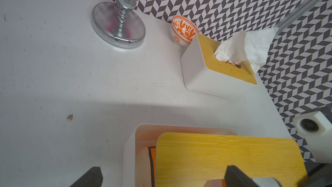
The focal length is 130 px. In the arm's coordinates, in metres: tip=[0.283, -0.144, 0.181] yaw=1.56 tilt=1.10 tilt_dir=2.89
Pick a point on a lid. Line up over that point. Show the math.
Lid: pixel (222, 152)
Spot straight below the gripper: (116, 179)
Gap right in the picture ≈ 0.098 m
Gap up in the picture ≈ 0.023 m
Picture right, in the arm's axes = (cos(yaw), sin(yaw)) = (cos(1.56), sin(1.56)) = (0.011, 1.000)
Picture up, in the arm's axes = (-sin(yaw), cos(yaw)) = (-1.000, 0.011)
Move = gap right × picture right + gap up × picture up = 0.098 × (0.011, 1.000) + 0.023 × (-1.000, 0.011) = (-0.022, 0.098) m
Goal = tip + move = (0.283, -0.144) + (-0.022, 0.098) = (0.261, -0.046) m
Length of the move = √((-0.022)² + 0.098²) = 0.100 m
Already lined up (within 0.02 m)? 0.100 ≥ 0.02, so no
